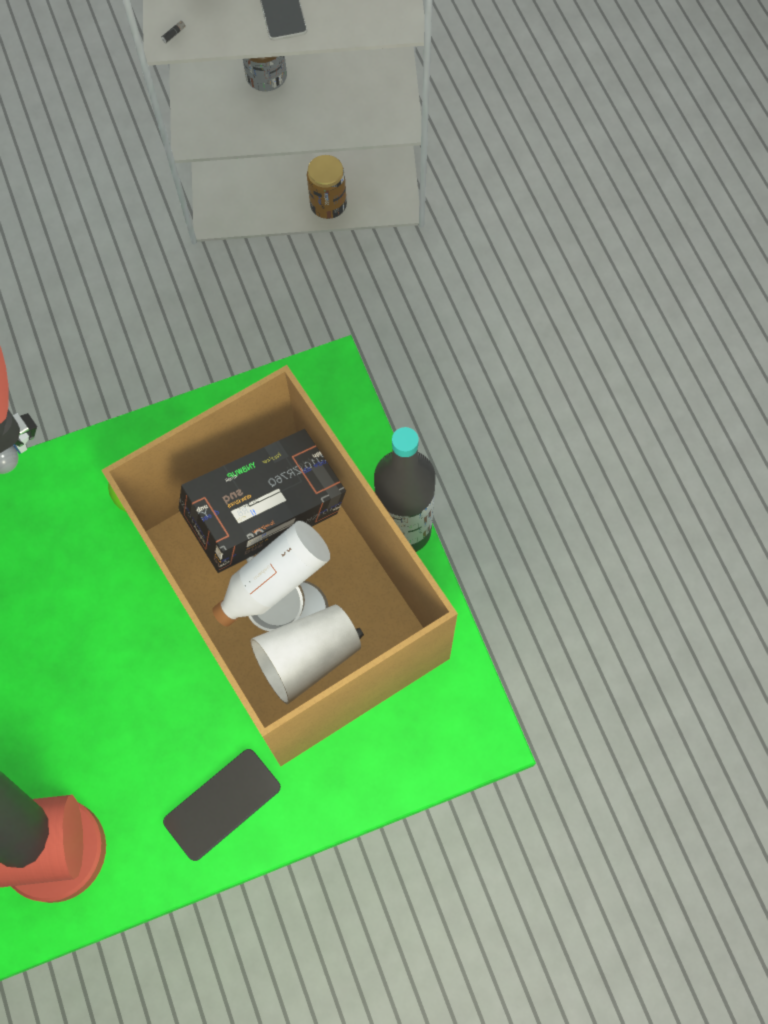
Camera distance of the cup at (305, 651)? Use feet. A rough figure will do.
5
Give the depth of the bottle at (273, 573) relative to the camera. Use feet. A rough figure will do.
5
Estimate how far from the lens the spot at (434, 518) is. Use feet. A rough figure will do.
8
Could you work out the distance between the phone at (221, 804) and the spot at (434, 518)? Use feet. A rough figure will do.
4
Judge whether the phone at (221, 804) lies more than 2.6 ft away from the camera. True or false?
true
